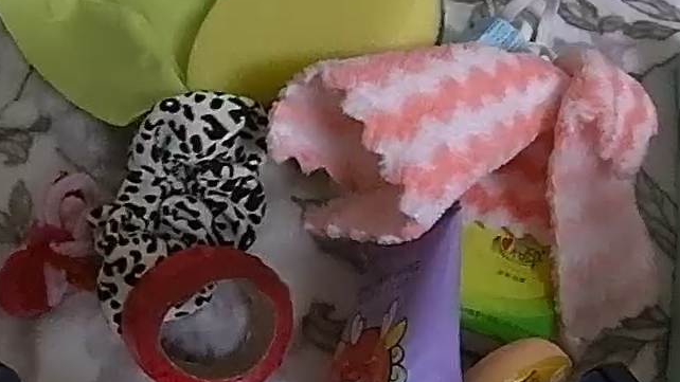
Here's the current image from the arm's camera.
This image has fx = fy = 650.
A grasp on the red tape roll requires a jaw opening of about 5.4 centimetres.
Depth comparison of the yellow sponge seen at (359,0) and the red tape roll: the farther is the yellow sponge.
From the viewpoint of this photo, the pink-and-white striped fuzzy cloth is 21.1 centimetres away.
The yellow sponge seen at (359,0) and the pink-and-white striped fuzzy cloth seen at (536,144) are 8.4 centimetres apart.
